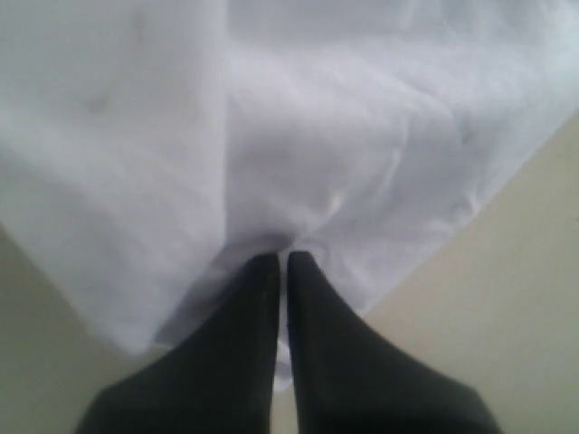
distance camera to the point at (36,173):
103 mm
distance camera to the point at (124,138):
111 mm
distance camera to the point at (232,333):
78 mm
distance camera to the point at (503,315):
188 mm
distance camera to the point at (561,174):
183 mm
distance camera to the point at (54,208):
106 mm
